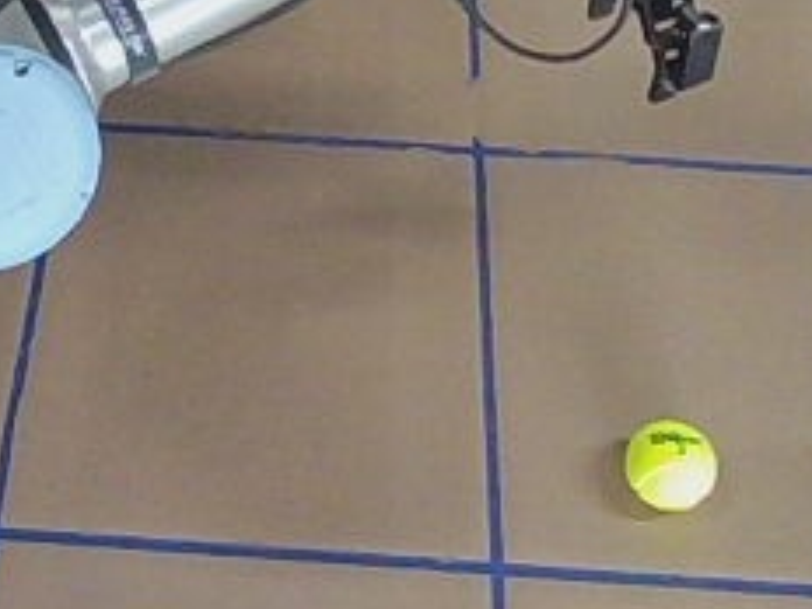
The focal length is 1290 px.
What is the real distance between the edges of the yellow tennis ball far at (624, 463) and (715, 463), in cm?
6.8
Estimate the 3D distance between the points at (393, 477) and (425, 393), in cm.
7.9
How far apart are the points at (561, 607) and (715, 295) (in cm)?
32.7
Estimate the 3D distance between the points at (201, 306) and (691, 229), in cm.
45.6
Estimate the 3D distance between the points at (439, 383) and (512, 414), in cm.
6.5
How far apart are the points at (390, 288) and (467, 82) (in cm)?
25.5
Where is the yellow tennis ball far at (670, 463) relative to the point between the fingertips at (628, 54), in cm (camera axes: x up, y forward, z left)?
-31.7, -1.3, -2.8
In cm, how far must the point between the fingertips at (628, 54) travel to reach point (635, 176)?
23.9
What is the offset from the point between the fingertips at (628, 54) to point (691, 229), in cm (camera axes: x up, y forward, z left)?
-14.5, 17.5, -11.1
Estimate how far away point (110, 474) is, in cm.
105.1
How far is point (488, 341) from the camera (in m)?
1.118
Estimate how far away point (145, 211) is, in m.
1.193
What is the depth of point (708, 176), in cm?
121.8
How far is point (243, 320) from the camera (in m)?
1.129
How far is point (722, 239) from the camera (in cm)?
118.4
